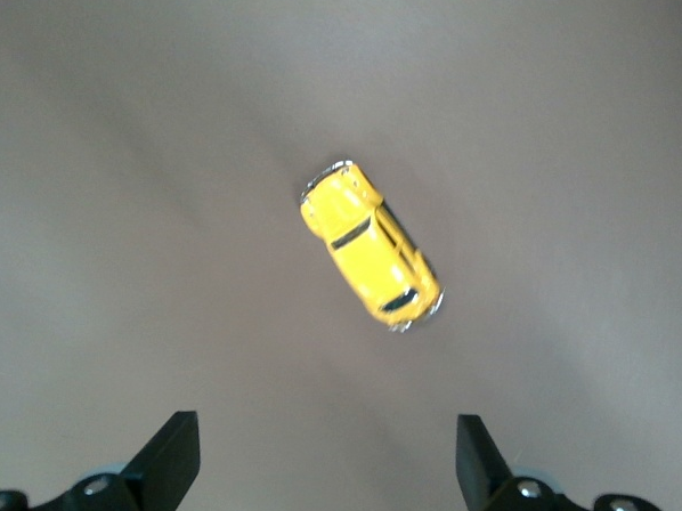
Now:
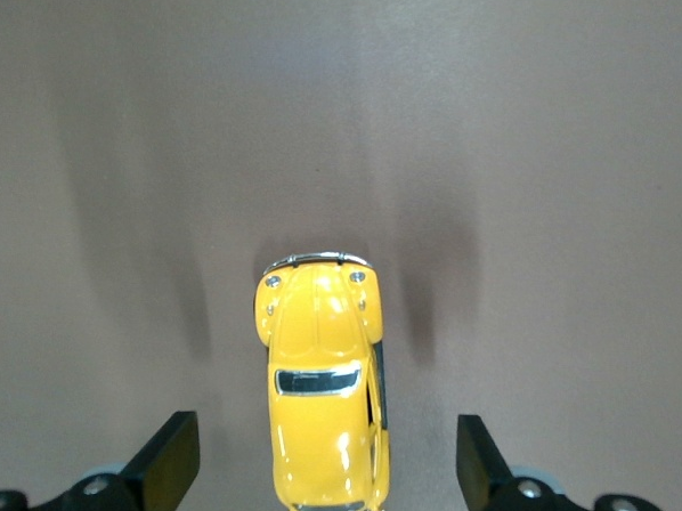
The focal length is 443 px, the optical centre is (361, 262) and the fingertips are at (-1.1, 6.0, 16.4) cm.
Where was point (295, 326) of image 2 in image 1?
[328, 216]
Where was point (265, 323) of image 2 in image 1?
[312, 223]
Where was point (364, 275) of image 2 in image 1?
[348, 167]
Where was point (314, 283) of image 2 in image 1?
[326, 189]
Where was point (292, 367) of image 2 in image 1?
[337, 237]
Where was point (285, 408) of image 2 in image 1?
[341, 255]
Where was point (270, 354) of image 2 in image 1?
[324, 237]
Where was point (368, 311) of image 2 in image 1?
[361, 185]
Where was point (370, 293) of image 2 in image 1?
[357, 175]
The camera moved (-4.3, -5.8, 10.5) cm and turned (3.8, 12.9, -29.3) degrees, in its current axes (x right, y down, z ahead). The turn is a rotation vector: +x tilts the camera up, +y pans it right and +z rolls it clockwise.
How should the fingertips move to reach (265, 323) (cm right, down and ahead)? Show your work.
In image 1: (312, 223)
Lens distortion: small
With the camera's turn undone = (312, 223) rotated by (-3.8, -12.9, 29.3) degrees = (231, 205)
Disparity in y = 205 - 323 = -118 px
Pixels from centre = 205 - 262 = -57 px
Depth = (focal length · move down - pixels from centre · move ahead) / disparity = (443 · (-5.8) - (-57) · 10.5) / (-118) = (-2569.4 - (-598.5)) / (-118) = -1970.9 / (-118) = 16.7 cm
Right of the camera = (x - centre x) · depth / focal length = (265 - 361) · 16.7 / 443 = -3.6 cm
Down from the camera = (y - centre y) · depth / focal length = (323 - 262) · 16.7 / 443 = 2.3 cm
From the fingertips = (right, down, depth) - fingertips = (-3.6, 2.3, 16.7) - (-1.1, 6.0, 16.4) = (-2.5, -3.7, 0.3) cm
Between the fingers? no
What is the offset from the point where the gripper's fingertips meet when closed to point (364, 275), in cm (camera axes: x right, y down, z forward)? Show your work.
In image 1: (348, 167)
Lens distortion: small
With the camera's turn undone = (348, 167) rotated by (-3.8, -12.9, 29.3) degrees = (293, 175)
Disparity in y = 175 - 275 = -100 px
Pixels from centre = 175 - 262 = -87 px
Depth = (focal length · move down - pixels from centre · move ahead) / disparity = (443 · (-5.8) - (-87) · 10.5) / (-100) = (-2569.4 - (-913.5)) / (-100) = -1655.9 / (-100) = 16.6 cm
Right of the camera = (x - centre x) · depth / focal length = (364 - 361) · 16.6 / 443 = 0.1 cm
Down from the camera = (y - centre y) · depth / focal length = (275 - 262) · 16.6 / 443 = 0.5 cm
From the fingertips = (right, down, depth) - fingertips = (0.1, 0.5, 16.6) - (-1.1, 6.0, 16.4) = (1.2, -5.5, 0.2) cm
Between the fingers? no
